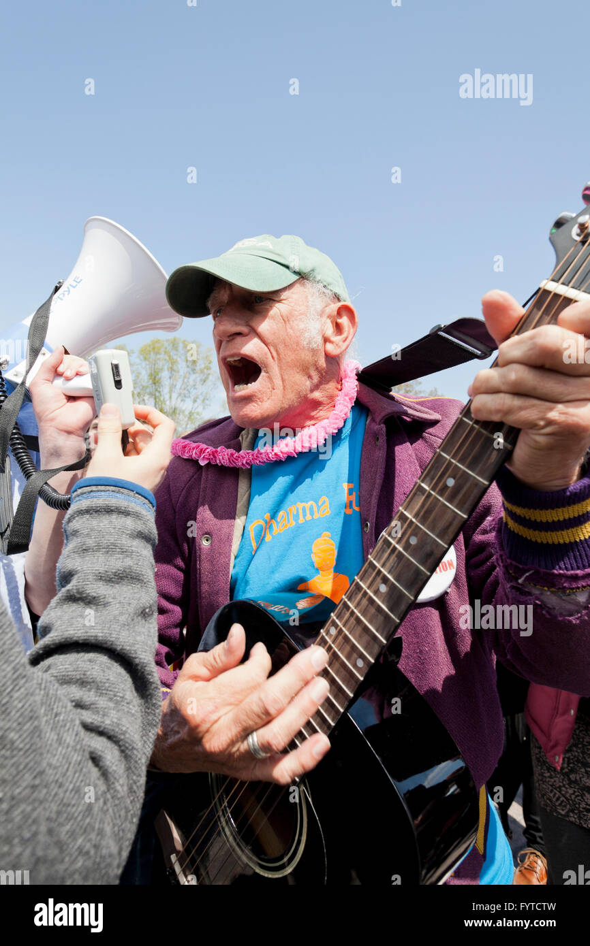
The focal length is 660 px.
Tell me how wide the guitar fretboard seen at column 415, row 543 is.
5.4 centimeters

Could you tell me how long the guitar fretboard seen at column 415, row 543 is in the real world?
45.4 centimeters

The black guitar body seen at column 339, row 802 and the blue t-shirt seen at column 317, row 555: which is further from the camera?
the blue t-shirt

